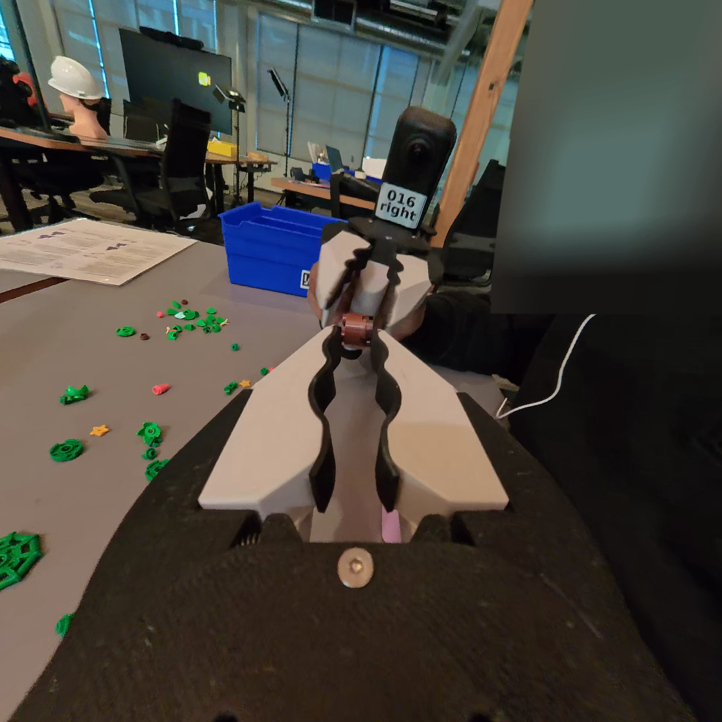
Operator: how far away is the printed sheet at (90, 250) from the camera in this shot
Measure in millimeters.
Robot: It's roughly 485 mm from the lens.
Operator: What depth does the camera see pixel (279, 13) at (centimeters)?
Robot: About 493.8 cm from the camera.
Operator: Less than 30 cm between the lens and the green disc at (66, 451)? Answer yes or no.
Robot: Yes
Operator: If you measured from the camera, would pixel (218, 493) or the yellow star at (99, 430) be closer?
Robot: Pixel (218, 493) is in front.
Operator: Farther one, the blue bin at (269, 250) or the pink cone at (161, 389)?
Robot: It would be the blue bin.
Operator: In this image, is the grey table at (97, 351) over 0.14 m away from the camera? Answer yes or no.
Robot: Yes
